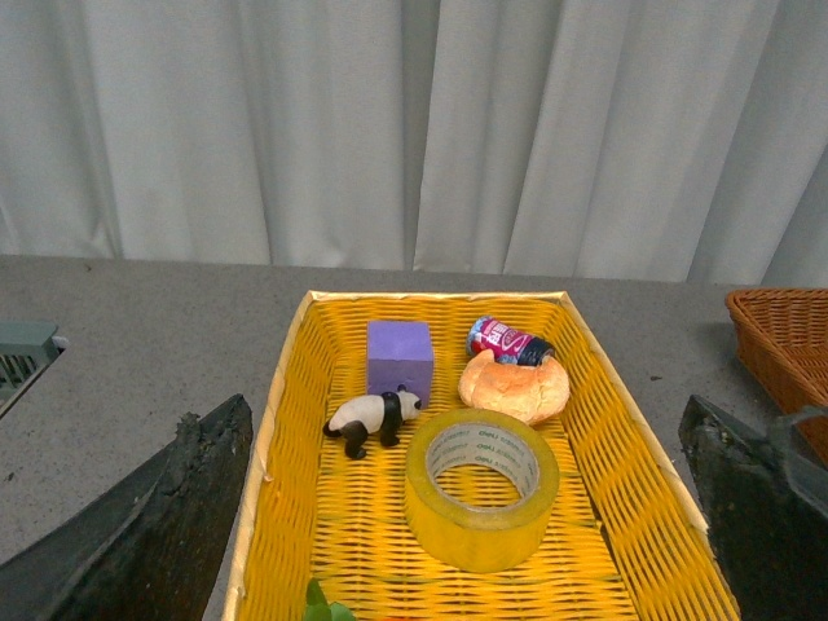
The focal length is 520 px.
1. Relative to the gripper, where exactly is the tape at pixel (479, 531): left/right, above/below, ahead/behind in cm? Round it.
right: 3 centimetres; down: 22 centimetres; forward: 14 centimetres
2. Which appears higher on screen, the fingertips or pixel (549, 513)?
the fingertips
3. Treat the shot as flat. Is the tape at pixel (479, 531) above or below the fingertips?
below
